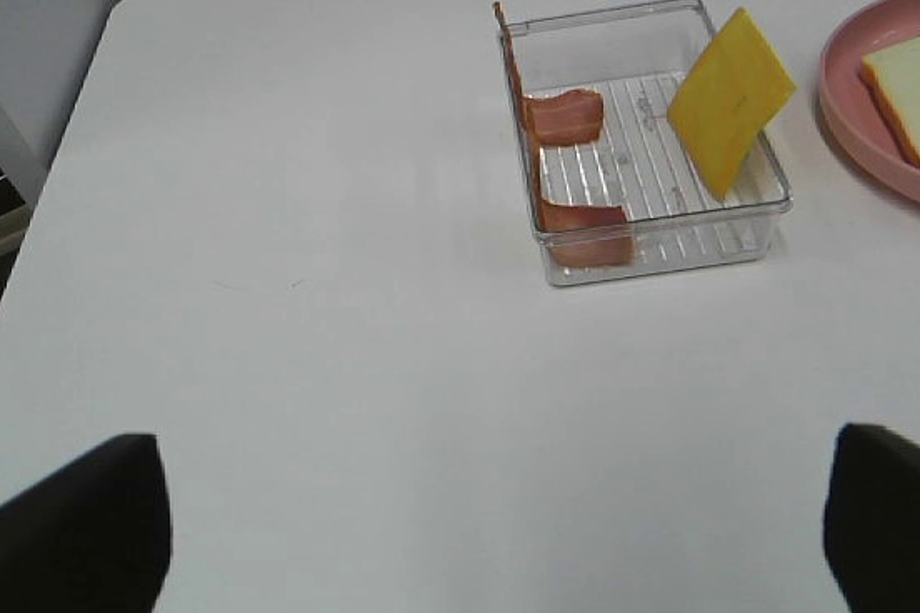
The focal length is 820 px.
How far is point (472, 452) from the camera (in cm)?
39.5
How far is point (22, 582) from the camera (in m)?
0.086
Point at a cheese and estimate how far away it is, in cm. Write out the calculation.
Pixel: (739, 85)
Endpoints: (691, 158), (767, 42)
Size in the image = sqrt((767 - 691)**2 + (158 - 42)**2) = 139 px
True size ~ 7.9 cm
Depth = focal length * true size / size in the image = 820 * 7.9 / 139 = 46.6 cm
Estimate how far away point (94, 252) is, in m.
0.505
